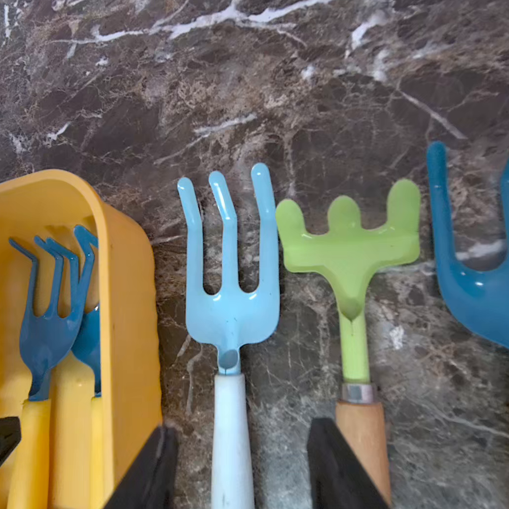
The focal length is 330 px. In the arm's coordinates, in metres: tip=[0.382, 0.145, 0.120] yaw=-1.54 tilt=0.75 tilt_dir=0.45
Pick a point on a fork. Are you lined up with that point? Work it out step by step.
Fork: at (233, 308)
Going straight down, the gripper lands at: (300, 389)
Offset right in the image ≈ -0.038 m
Offset up in the image ≈ 0.043 m
Image right, in the arm's axes = (cos(yaw), sin(yaw)) = (cos(-1.54), sin(-1.54)) = (0.031, -1.000)
Image up, in the arm's axes = (-sin(yaw), cos(yaw)) = (1.000, 0.031)
Move = offset right × image right + offset up × image up = -0.038 × (0.031, -1.000) + 0.043 × (1.000, 0.031) = (0.042, 0.039) m
New position = tip + move = (0.382, 0.145) + (0.042, 0.039) = (0.424, 0.184) m
Length of the move = √(0.042² + 0.039²) = 0.057 m
Lined up (within 0.02 m)? 0.057 ≥ 0.02, so no
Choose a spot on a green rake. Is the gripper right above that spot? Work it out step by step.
Green rake: at (352, 246)
Going straight down, the gripper lands at: (300, 389)
Offset right in the image ≈ 0.033 m
Offset up in the image ≈ 0.074 m
Image right, in the arm's axes = (cos(yaw), sin(yaw)) = (cos(-1.54), sin(-1.54)) = (0.031, -1.000)
Image up, in the arm's axes = (-sin(yaw), cos(yaw)) = (1.000, 0.031)
Move = offset right × image right + offset up × image up = 0.033 × (0.031, -1.000) + 0.074 × (1.000, 0.031) = (0.075, -0.031) m
New position = tip + move = (0.382, 0.145) + (0.075, -0.031) = (0.457, 0.114) m
Length of the move = √(0.075² + (-0.031)²) = 0.081 m
Lined up (within 0.02 m)? 0.081 ≥ 0.02, so no
